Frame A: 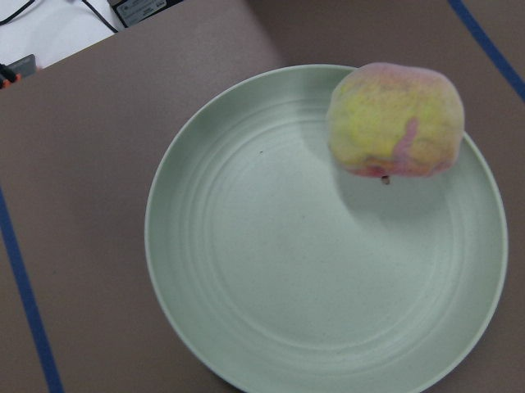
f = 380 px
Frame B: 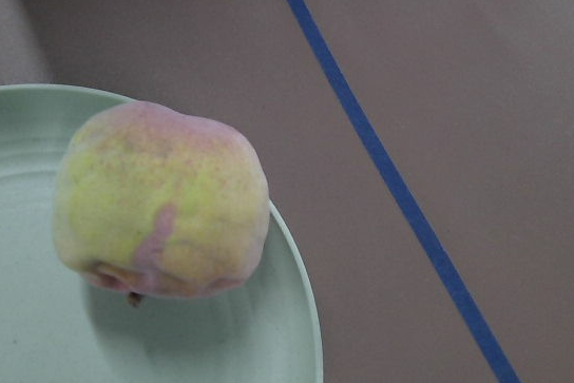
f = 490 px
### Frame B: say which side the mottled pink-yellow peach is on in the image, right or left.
left

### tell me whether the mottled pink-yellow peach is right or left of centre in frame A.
right

